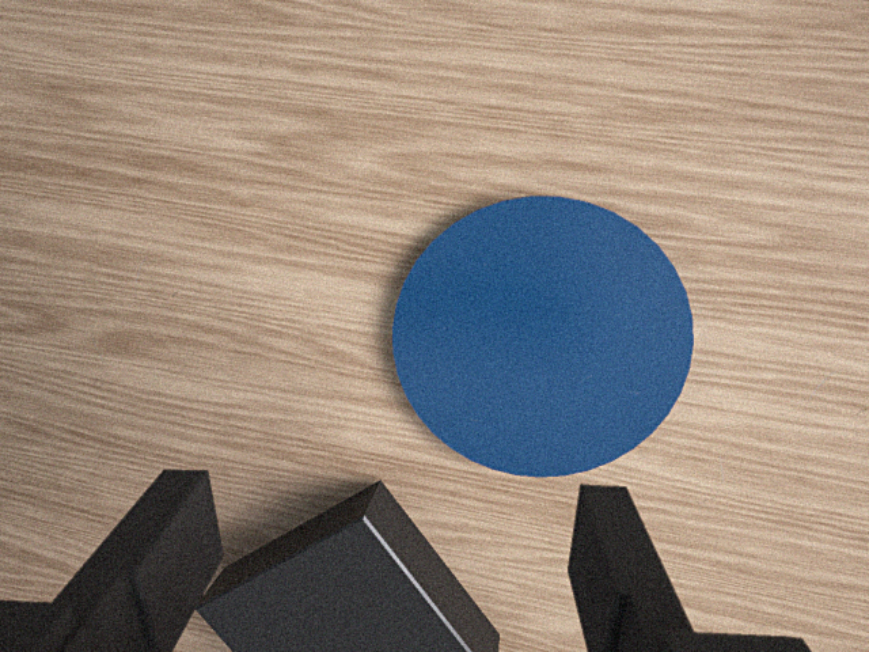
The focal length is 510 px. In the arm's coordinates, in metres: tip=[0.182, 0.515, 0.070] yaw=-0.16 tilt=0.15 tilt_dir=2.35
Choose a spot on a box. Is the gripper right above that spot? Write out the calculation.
Box: pixel (346, 588)
Spot straight below the gripper: (444, 381)
Error right in the image ≈ -0.029 m
Error up in the image ≈ -0.071 m
Image right, in the arm's axes = (cos(yaw), sin(yaw)) = (cos(-0.16), sin(-0.16)) = (0.987, -0.159)
Image up, in the arm's axes = (-sin(yaw), cos(yaw)) = (0.159, 0.987)
Move = error right × image right + error up × image up = -0.029 × (0.987, -0.159) + (-0.071) × (0.159, 0.987) = (-0.040, -0.065) m
New position = tip + move = (0.182, 0.515) + (-0.040, -0.065) = (0.142, 0.450) m
Length of the move = √((-0.040)² + (-0.065)²) = 0.076 m
Lined up (within 0.02 m)? 0.076 ≥ 0.02, so no
